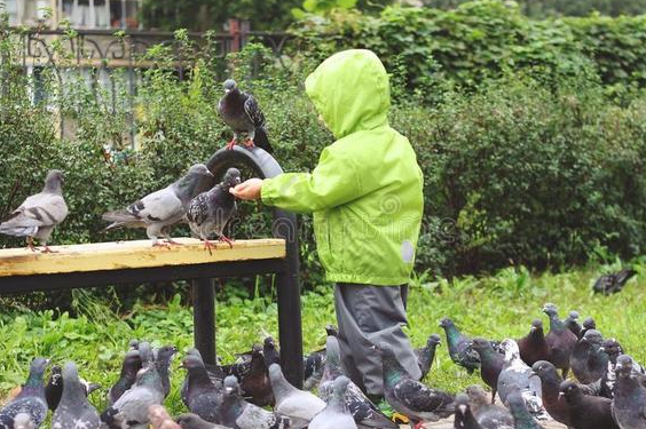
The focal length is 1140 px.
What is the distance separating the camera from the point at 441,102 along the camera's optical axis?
11.7 m

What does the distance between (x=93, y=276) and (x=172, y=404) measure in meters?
1.30

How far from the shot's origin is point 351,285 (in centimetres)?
612

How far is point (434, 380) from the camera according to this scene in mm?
7358

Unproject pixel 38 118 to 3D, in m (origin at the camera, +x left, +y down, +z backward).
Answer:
(2.21, -0.75, -8.88)

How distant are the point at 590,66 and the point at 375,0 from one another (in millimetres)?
17168

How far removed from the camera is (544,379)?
5.86 meters

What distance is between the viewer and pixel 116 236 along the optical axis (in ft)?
30.0

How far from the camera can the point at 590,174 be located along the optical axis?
11873 mm

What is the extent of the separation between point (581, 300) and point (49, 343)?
4.93 meters

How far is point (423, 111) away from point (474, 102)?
56cm

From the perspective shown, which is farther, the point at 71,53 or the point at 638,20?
the point at 638,20

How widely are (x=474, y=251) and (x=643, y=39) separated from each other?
485 cm

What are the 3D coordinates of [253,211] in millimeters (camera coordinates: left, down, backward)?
(588, -29, -9698)

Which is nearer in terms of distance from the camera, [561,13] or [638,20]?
[638,20]

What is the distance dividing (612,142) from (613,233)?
99 centimetres

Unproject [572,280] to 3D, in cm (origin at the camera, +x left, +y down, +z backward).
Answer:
(-247, 66, -1133)

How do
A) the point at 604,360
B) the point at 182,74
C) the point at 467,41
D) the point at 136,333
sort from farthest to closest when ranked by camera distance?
the point at 467,41 > the point at 182,74 > the point at 136,333 > the point at 604,360

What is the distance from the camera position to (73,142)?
29.8ft

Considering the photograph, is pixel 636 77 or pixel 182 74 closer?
pixel 182 74

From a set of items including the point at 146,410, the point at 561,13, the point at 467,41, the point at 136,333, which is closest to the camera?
the point at 146,410

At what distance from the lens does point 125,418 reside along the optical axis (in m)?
5.51

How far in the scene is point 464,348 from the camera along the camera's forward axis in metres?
7.33
